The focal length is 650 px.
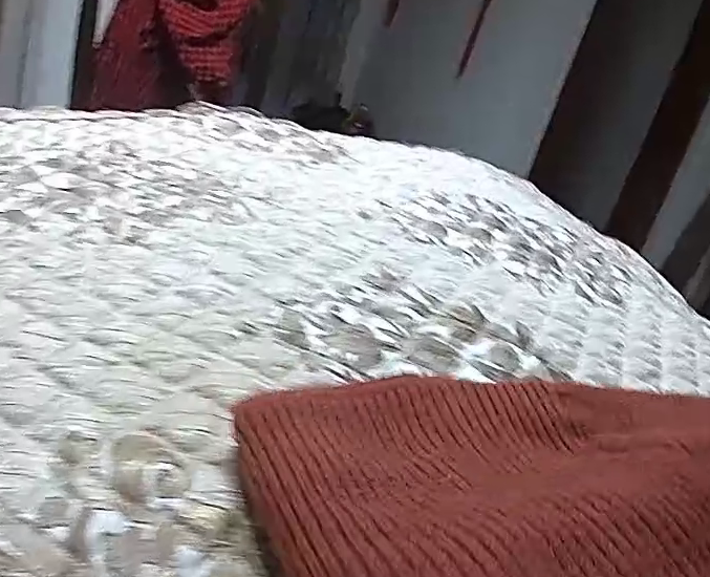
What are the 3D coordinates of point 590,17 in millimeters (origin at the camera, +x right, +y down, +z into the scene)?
(861, -1102, 2251)

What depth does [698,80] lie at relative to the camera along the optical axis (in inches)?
105.53

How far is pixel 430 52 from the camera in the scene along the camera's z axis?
299.1 centimetres

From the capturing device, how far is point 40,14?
4.403 ft

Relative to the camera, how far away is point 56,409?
0.741 feet

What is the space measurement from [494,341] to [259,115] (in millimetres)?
426

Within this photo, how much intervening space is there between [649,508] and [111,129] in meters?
0.547

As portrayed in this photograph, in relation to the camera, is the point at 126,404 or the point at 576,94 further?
the point at 576,94

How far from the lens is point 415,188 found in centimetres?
58.6

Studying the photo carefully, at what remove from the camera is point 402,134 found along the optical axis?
3184 millimetres

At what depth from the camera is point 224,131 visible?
0.595 metres

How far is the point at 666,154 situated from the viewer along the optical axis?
9.386 feet

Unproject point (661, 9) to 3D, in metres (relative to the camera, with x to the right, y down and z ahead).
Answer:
(1.405, -1.445, 2.705)

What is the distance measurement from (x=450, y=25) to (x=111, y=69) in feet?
6.940

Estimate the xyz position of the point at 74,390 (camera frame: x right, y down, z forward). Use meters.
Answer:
(-0.112, 0.035, 0.239)

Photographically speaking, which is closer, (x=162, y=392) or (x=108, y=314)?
(x=162, y=392)

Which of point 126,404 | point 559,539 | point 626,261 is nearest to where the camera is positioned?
point 559,539

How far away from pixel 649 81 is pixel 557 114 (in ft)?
2.483

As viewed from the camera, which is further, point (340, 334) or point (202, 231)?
point (202, 231)

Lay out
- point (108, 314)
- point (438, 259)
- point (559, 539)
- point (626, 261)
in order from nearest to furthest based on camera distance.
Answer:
1. point (559, 539)
2. point (108, 314)
3. point (438, 259)
4. point (626, 261)

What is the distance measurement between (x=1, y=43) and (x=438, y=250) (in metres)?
0.929

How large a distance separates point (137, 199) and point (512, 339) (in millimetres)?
260

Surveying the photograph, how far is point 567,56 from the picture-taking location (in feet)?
7.675
